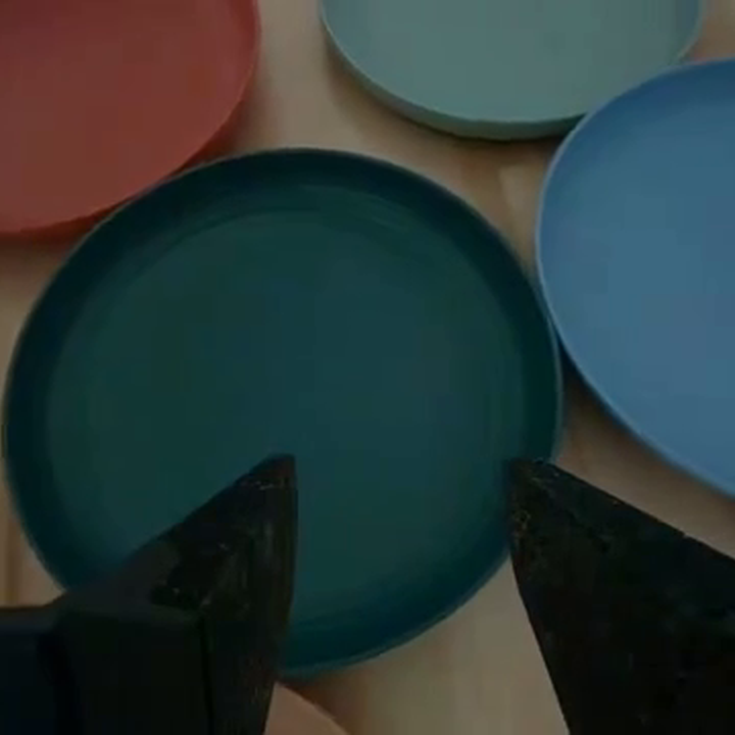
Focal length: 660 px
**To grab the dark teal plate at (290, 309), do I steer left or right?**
From what I can see, left.

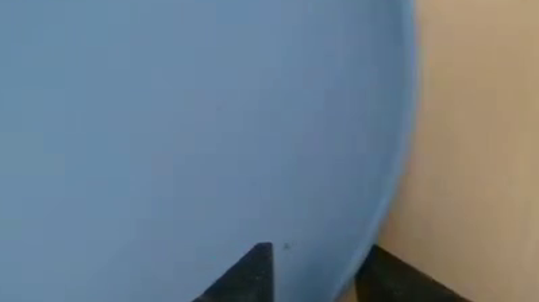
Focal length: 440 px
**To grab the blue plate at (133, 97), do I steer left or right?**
From what I can see, left.

